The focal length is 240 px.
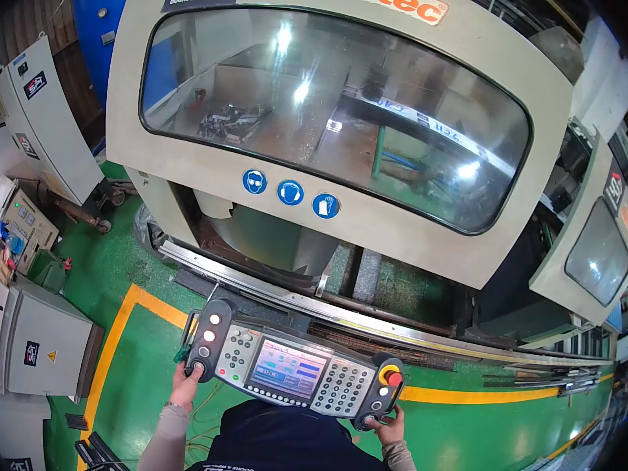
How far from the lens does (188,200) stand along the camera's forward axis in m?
1.022

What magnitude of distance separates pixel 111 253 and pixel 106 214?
34.7 centimetres

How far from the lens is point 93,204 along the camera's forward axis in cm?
131.2

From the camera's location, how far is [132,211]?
172.7 centimetres

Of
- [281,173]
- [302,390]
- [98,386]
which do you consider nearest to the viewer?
[281,173]

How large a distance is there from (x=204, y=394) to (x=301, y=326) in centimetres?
89.1

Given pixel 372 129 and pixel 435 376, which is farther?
pixel 435 376

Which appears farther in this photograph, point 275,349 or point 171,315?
point 171,315

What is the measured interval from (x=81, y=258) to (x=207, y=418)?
1.796 metres

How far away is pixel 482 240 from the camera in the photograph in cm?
38.4

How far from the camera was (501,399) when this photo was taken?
50.81 inches

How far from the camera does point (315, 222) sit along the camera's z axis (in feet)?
1.393

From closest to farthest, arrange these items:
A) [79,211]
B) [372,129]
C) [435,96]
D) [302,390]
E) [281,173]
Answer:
[281,173] → [302,390] → [372,129] → [79,211] → [435,96]

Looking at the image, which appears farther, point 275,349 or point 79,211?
point 79,211

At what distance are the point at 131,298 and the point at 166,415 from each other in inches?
57.50

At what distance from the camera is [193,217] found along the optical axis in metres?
1.101

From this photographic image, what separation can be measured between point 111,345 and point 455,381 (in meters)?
2.668

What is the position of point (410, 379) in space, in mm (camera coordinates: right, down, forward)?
(696, 1005, 1386)

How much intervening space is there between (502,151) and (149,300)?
2822 mm

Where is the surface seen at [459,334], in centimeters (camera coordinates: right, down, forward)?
(82.6, 54.9, 109.8)

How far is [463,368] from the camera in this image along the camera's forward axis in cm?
148.6

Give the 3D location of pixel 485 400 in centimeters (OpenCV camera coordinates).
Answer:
(147.4, 137.2, 128.4)

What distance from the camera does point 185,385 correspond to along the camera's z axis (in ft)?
1.352
